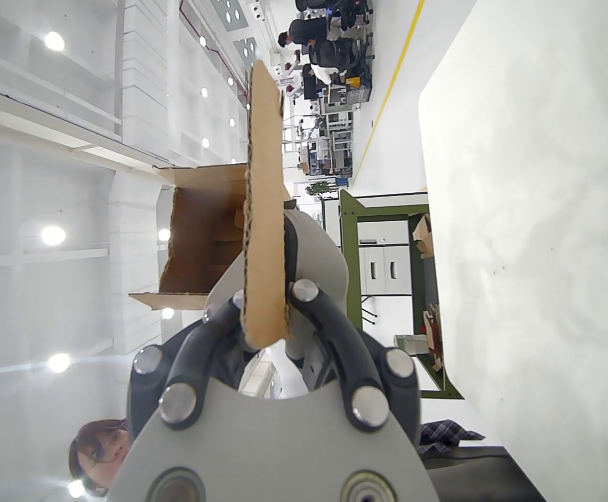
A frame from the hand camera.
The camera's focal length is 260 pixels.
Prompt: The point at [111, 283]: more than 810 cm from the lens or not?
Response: no

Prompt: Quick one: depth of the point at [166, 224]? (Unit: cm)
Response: It's 448.1 cm away.

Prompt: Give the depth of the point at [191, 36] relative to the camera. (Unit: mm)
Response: I'd estimate 4759 mm.

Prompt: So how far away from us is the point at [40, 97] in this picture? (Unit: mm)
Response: 2642 mm from the camera.

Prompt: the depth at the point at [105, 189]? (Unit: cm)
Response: Approximately 367.1 cm.

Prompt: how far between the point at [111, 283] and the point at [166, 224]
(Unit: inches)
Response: roughly 52.8 in

